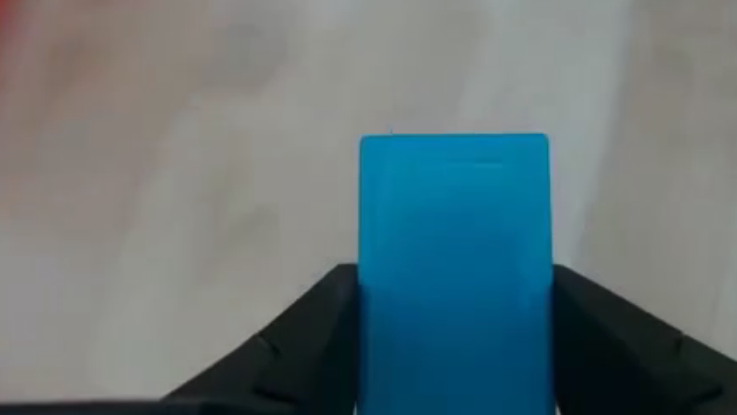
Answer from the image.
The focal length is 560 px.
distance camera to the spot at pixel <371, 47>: 18.4 centimeters
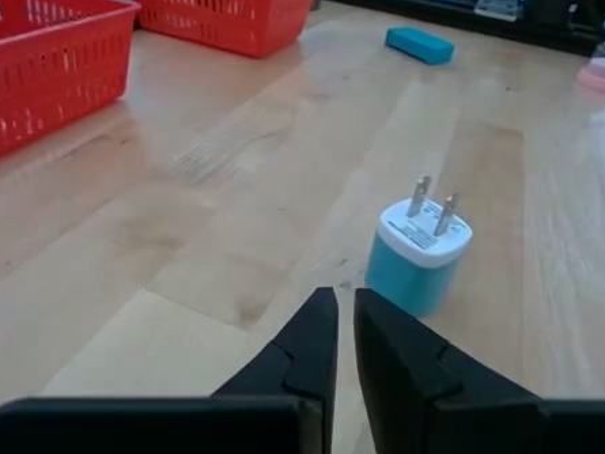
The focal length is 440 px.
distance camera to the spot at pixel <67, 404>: 3.6 centimeters
